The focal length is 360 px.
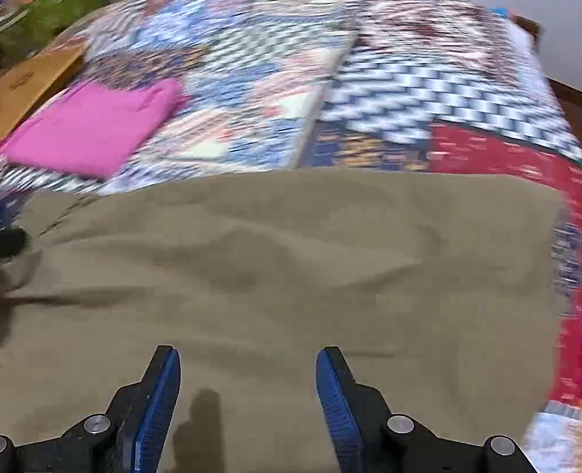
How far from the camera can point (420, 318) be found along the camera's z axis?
16.1cm

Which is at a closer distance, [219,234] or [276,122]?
[219,234]

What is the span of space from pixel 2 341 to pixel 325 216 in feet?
0.689

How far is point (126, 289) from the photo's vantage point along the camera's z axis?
0.181m

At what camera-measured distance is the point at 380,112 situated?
0.948 feet

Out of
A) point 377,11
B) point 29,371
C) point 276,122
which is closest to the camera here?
point 29,371

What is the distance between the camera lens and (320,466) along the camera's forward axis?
0.128 m

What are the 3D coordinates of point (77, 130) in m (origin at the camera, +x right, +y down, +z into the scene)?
(-0.257, -0.139, 0.372)

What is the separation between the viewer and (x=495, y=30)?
38.6 centimetres

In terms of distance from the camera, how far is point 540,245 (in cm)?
19.5

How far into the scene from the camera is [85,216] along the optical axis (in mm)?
223

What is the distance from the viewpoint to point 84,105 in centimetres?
40.5

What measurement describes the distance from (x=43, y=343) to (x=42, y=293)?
0.033m

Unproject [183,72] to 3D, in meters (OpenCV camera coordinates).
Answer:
(-0.146, -0.239, 0.458)

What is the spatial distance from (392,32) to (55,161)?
1.433 feet

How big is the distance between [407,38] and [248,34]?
9.34 inches

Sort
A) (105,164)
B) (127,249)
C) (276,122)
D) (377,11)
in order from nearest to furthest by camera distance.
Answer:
(127,249)
(276,122)
(105,164)
(377,11)

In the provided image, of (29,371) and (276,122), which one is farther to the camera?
(276,122)

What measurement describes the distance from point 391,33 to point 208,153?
0.291m

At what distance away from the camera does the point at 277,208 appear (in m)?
0.200

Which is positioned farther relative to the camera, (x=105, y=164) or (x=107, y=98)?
(x=107, y=98)

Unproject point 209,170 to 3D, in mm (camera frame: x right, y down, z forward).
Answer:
(-62, -52, 269)

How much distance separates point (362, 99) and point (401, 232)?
0.502 ft
